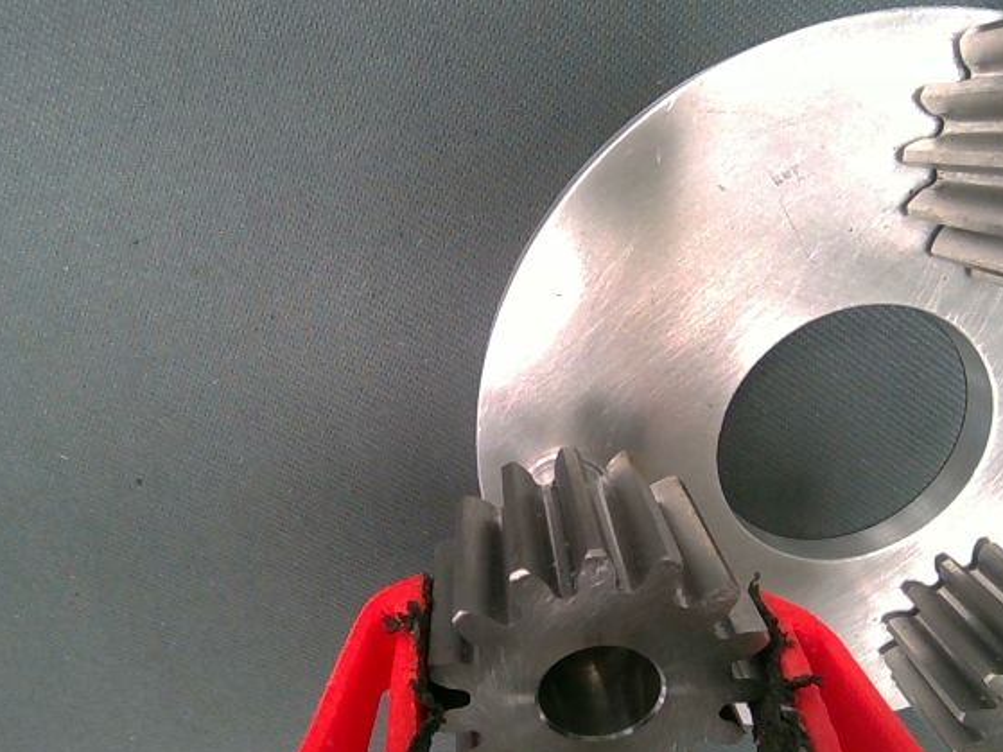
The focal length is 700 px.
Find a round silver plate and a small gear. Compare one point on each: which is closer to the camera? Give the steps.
Round silver plate: pixel (740, 216), depth ≈ 10.7 cm
Small gear: pixel (596, 627), depth ≈ 7.9 cm
Compare the depths: 7.9 < 10.7
Closer: small gear
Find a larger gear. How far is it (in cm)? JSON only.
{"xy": [1002, 198], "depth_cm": 9.2}
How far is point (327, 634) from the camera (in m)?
0.154
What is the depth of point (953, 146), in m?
0.099
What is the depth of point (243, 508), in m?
0.141
